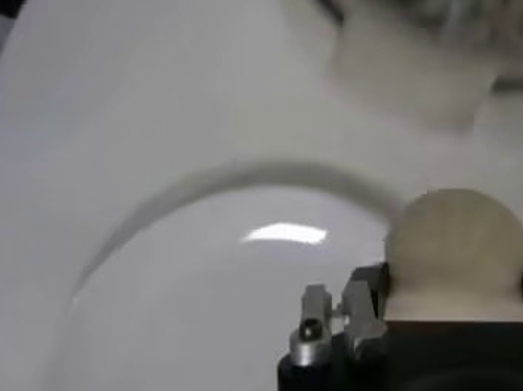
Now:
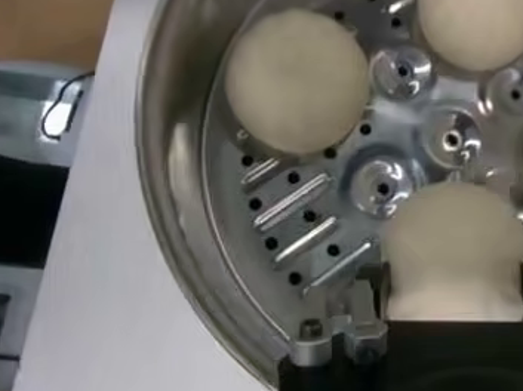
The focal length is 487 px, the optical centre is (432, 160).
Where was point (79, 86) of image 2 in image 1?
out of view
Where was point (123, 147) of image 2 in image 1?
out of view
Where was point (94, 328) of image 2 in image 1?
[102, 1]
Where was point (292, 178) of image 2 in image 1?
out of view
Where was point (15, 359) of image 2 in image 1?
out of view
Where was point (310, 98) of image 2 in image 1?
out of view
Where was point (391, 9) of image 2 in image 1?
out of view
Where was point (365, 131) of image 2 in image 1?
out of view
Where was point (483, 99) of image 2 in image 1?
out of view
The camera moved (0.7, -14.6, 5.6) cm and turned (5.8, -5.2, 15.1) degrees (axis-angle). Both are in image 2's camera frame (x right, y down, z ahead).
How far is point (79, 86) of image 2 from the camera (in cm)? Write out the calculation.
In image 1: out of view, so can't triangulate
Depth by eye ~ 93.0 cm
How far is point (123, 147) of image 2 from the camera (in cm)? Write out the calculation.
In image 1: out of view, so can't triangulate
Depth by eye ~ 40.1 cm
